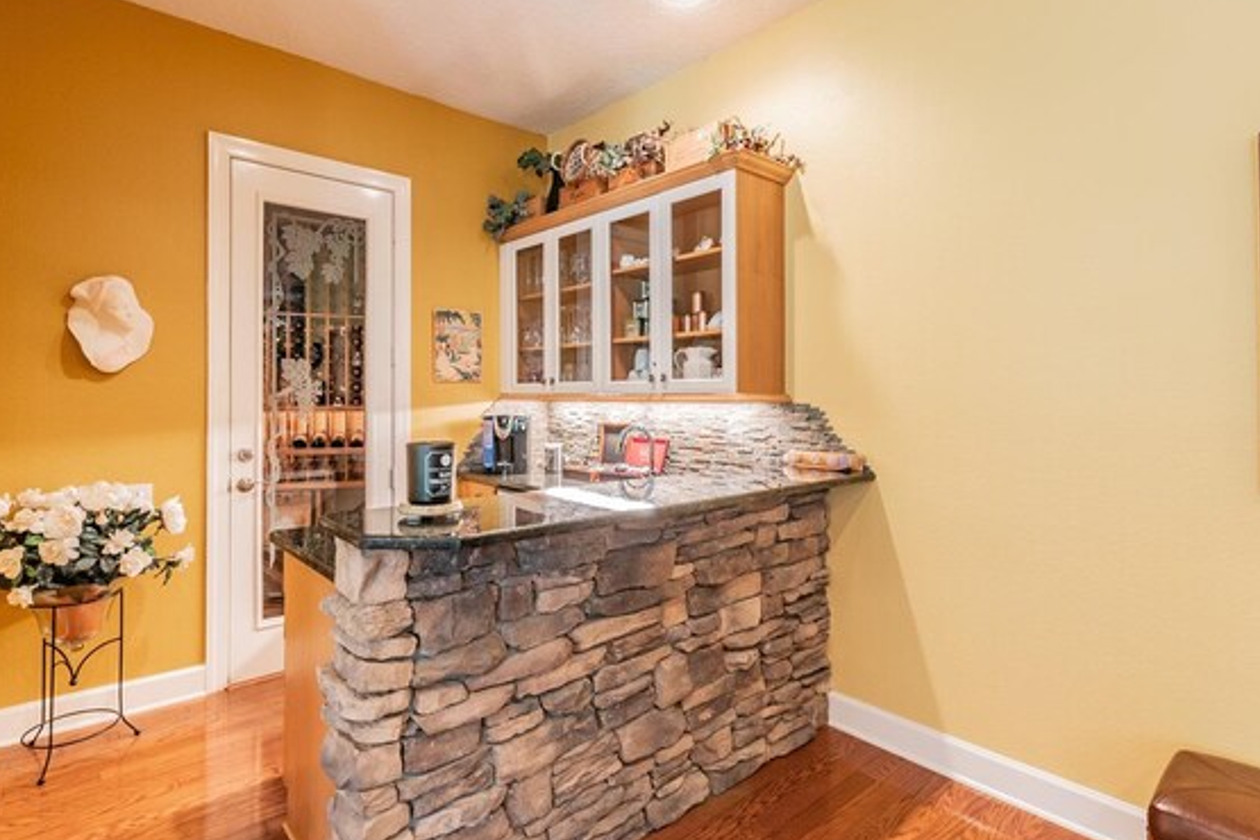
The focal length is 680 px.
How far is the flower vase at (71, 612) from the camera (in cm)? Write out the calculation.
Edge pixels: (34, 600), (119, 600)
True size ≈ 30.5 cm
Size in the image = 119 − 34 = 85 px
Depth = focal length × true size ÷ size in the image = 680 × 30.5 ÷ 85 = 244.0 cm
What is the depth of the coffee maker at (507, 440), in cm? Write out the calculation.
Edge pixels: (504, 414), (504, 475)
True size ≈ 34.5 cm
Size in the image = 475 − 414 = 61 px
Depth = focal length × true size ÷ size in the image = 680 × 34.5 ÷ 61 = 384.6 cm
